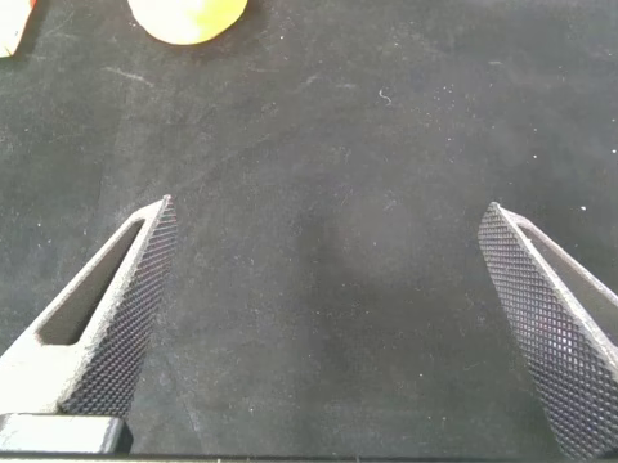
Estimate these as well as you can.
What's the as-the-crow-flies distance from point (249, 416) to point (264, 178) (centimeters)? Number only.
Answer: 11.7
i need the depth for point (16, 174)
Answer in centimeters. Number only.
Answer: 21.6
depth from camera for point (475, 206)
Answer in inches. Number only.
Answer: 8.8
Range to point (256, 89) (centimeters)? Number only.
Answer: 24.5
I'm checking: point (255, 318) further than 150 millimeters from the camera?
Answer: Yep
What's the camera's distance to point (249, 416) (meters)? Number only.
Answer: 0.179
